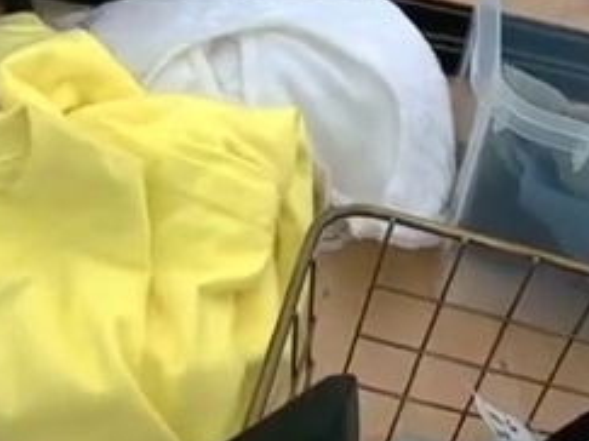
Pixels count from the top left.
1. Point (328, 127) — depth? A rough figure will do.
0.42 meters
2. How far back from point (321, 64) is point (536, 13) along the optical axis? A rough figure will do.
0.07 meters
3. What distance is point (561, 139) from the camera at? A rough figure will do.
0.31 meters
